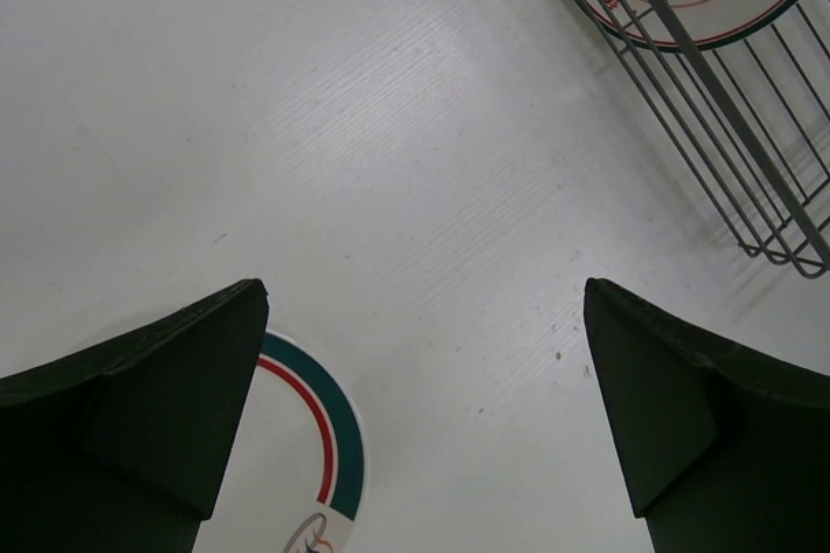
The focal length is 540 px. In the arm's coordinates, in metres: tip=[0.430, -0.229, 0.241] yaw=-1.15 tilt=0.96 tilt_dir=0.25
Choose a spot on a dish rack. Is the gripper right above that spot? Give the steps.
Dish rack: pixel (769, 118)
Where the gripper would land: (358, 273)
Gap right in the image ~ 0.337 m
Gap up in the image ~ 0.123 m
Image right, in the arm's axes = (cos(yaw), sin(yaw)) = (cos(-1.15), sin(-1.15)) = (0.408, -0.913)
Image up, in the arm's axes = (-sin(yaw), cos(yaw)) = (0.913, 0.408)
Move = gap right * image right + gap up * image up = 0.337 * (0.408, -0.913) + 0.123 * (0.913, 0.408) = (0.250, -0.257) m
Goal = tip + move = (0.430, -0.229) + (0.250, -0.257) = (0.680, -0.486) m
Length of the move = sqrt(0.250**2 + (-0.257)**2) = 0.359 m
Lined up (within 0.02 m)? 0.359 >= 0.02, so no
